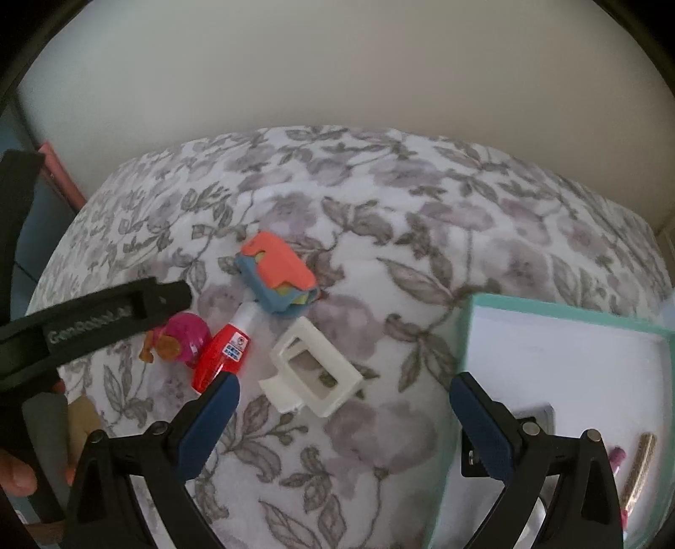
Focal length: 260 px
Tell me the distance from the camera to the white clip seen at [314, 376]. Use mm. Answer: 161
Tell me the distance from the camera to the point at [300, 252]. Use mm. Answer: 205
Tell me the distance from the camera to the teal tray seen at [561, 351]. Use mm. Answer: 138
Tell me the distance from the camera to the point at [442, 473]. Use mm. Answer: 121
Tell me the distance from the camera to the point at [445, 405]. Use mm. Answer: 142
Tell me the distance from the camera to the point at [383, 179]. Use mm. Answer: 240
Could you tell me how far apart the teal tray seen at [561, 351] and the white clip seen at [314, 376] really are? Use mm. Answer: 182
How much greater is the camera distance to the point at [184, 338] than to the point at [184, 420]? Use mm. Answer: 81
